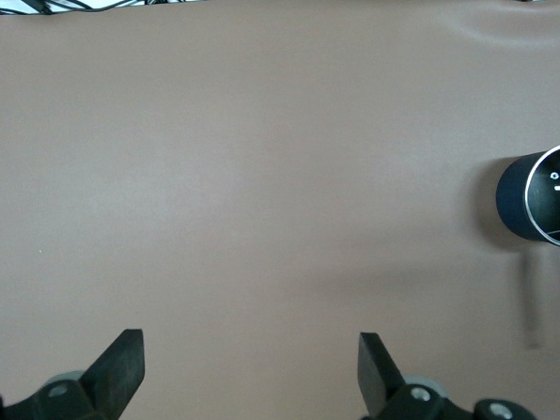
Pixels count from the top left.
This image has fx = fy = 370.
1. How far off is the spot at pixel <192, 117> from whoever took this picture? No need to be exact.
66 cm
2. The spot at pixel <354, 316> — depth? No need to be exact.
66 cm
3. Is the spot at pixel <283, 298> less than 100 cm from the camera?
Yep
